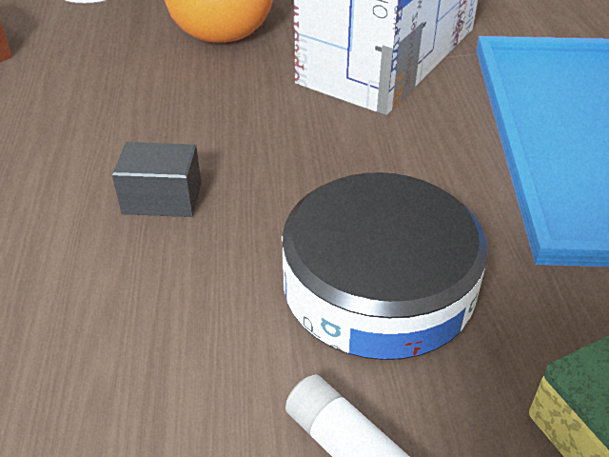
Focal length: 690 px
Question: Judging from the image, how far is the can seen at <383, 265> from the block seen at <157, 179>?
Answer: 12 cm

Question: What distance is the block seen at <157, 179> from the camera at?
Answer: 33 cm

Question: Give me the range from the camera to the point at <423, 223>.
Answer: 29 cm

